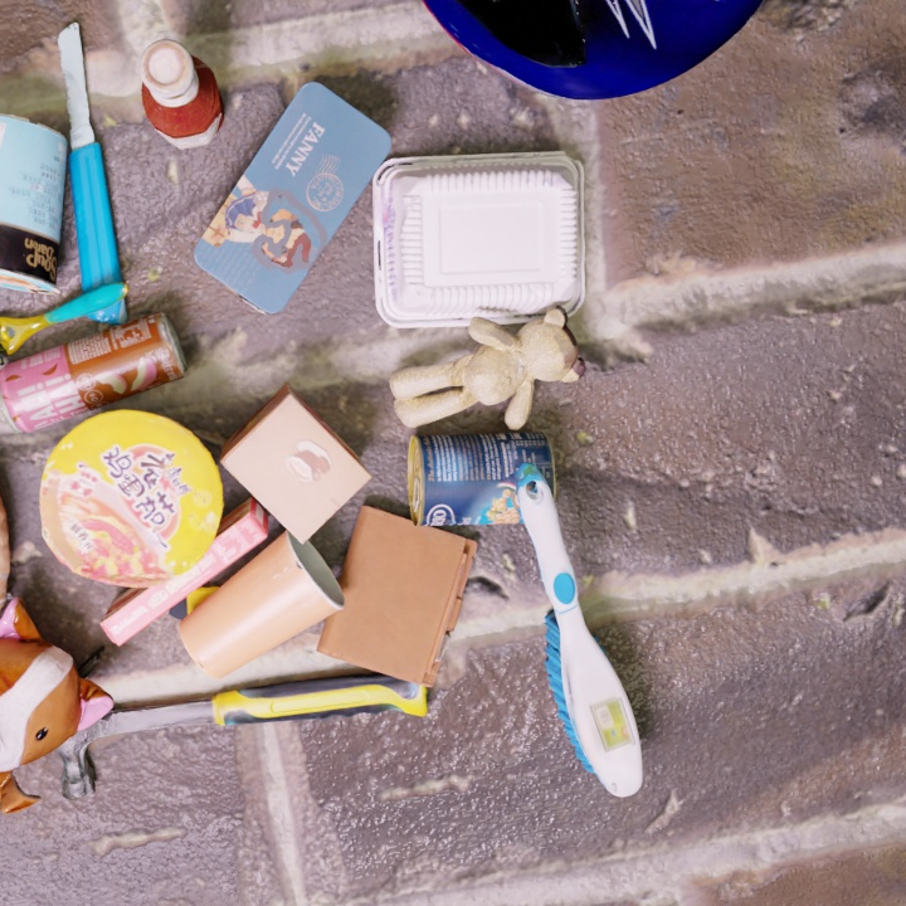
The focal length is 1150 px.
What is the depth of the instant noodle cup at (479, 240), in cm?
92.2
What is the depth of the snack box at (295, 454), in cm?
92.7
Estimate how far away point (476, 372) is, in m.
0.904
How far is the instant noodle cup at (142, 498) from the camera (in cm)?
91.9
